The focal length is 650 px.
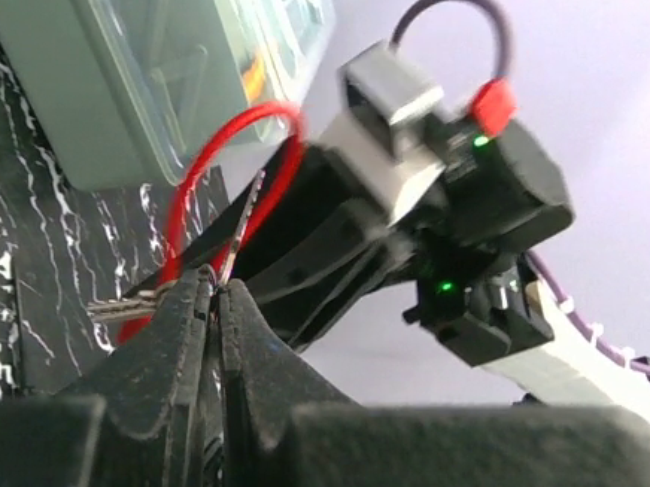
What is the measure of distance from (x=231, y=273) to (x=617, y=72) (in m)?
0.694

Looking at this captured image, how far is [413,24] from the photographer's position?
2.869 feet

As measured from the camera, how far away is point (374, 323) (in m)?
0.975

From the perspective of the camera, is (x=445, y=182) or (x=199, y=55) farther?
(x=199, y=55)

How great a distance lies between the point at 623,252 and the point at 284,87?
1.835 ft

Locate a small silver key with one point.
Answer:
(118, 309)

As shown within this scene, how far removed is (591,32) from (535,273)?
20.08 inches

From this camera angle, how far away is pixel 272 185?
31.2 cm

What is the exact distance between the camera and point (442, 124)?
28.2 centimetres

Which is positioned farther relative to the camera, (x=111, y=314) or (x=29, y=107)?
(x=29, y=107)

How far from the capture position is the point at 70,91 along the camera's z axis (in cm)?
49.6

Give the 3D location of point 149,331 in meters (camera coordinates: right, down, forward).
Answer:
(-0.028, 0.014, 0.102)

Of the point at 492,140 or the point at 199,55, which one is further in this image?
the point at 199,55

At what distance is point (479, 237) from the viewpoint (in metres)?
0.357

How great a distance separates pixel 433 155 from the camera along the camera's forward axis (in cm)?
29.5

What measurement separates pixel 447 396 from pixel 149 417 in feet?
3.135

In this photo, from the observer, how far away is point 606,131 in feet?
2.808

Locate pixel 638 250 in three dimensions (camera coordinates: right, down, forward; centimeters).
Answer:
(38.8, 0.8, 87.7)
